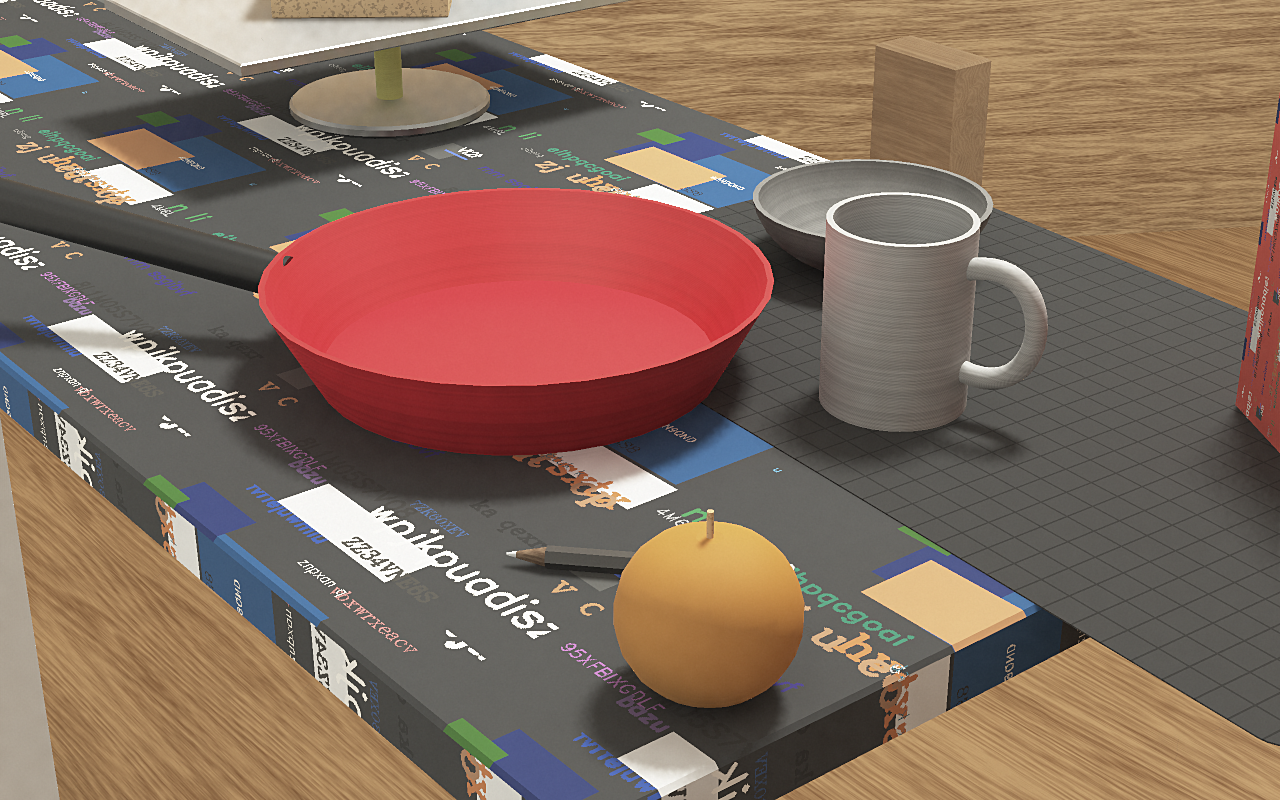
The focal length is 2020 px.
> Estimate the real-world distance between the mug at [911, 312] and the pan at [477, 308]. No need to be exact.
10in
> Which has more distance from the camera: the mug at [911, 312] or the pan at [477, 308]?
the pan
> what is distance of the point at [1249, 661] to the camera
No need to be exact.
29in
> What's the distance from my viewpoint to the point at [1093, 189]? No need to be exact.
138in
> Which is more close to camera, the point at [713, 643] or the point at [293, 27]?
the point at [713, 643]
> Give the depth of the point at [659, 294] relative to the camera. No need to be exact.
40in
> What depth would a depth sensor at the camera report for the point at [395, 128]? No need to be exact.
50in
